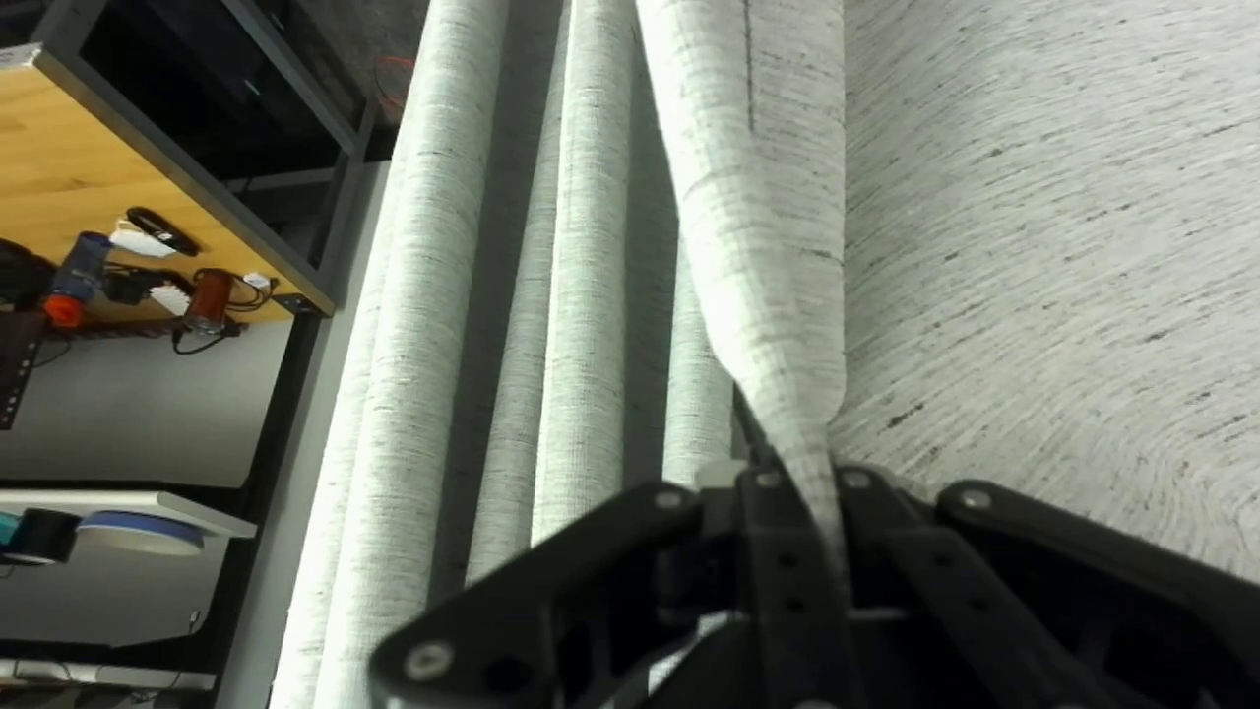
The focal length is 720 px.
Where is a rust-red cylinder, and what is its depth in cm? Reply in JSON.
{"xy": [209, 299], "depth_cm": 160.4}
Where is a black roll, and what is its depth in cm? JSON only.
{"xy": [44, 534], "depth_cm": 139.2}
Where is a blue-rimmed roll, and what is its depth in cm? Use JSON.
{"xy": [149, 536], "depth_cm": 134.6}
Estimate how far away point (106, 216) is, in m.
1.445
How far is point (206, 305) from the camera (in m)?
1.606
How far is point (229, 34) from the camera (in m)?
1.609
